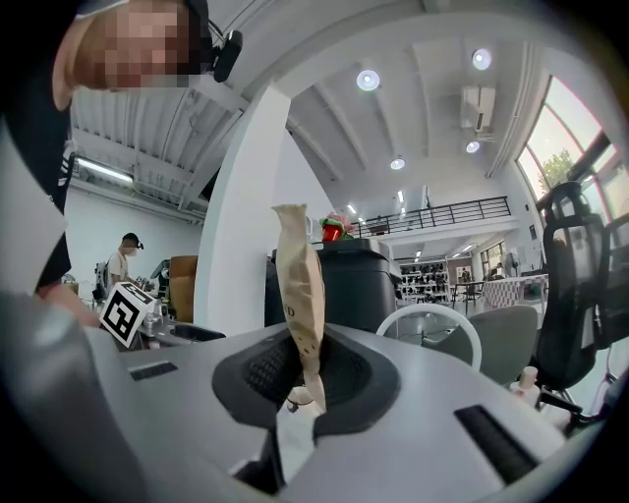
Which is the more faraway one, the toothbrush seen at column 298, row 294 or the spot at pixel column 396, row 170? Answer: the spot at pixel column 396, row 170
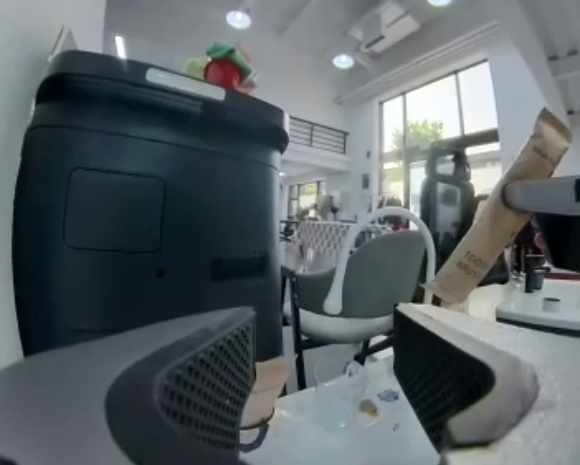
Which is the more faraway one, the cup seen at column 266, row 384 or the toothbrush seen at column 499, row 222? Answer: the cup
